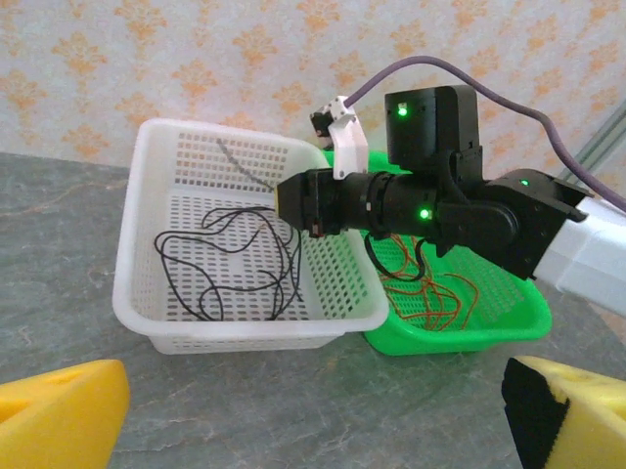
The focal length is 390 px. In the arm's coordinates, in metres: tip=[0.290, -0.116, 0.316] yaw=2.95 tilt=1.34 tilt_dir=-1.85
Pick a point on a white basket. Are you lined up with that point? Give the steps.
White basket: pixel (148, 303)
Spot straight below the gripper: below the image
Offset right in the image ≈ -0.089 m
Offset up in the image ≈ 0.206 m
Image right, in the arm's axes = (cos(yaw), sin(yaw)) = (cos(2.95), sin(2.95)) = (-0.982, 0.190)
Image up, in the arm's axes = (-sin(yaw), cos(yaw)) = (-0.190, -0.982)
Move = offset right × image right + offset up × image up = -0.089 × (-0.982, 0.190) + 0.206 × (-0.190, -0.982) = (0.048, -0.219) m
Goal = tip + move = (0.290, -0.116) + (0.048, -0.219) = (0.338, -0.335) m
Length of the move = √(0.048² + (-0.219)²) = 0.224 m
Lined up (within 0.02 m)? 0.224 ≥ 0.02, so no
